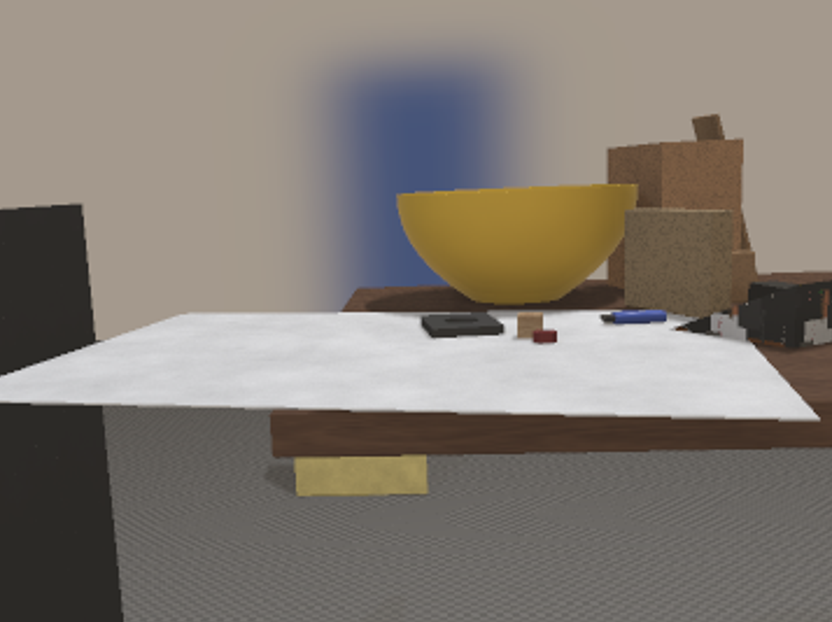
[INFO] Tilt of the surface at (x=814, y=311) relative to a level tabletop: 90°
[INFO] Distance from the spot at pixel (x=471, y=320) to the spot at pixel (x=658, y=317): 0.153 m
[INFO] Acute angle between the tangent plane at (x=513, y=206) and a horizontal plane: 83°
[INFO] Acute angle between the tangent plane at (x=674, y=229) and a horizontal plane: 90°
